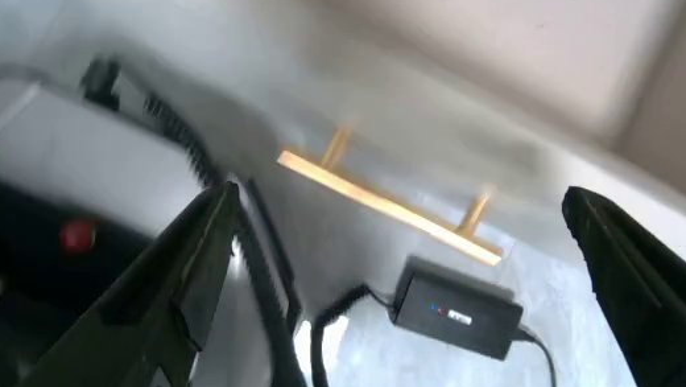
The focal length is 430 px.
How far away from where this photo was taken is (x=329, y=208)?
723 millimetres

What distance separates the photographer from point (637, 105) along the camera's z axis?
0.333 metres

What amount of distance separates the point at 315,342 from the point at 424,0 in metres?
0.577

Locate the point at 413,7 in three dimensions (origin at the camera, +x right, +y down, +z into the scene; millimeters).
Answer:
(55, -144, 335)

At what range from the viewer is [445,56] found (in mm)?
336

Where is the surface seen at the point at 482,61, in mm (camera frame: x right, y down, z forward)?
(111, -105, 339)

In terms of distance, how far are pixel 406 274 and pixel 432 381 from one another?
207mm

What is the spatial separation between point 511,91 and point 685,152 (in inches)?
5.02

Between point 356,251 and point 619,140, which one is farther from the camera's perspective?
point 356,251

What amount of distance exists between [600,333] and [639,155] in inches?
23.42

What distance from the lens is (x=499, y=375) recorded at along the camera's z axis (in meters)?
0.755

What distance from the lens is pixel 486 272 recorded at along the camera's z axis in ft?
2.439

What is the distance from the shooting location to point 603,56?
348mm

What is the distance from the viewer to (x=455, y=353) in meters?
0.747

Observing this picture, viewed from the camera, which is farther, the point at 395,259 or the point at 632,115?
the point at 395,259

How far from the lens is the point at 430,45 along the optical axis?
335mm
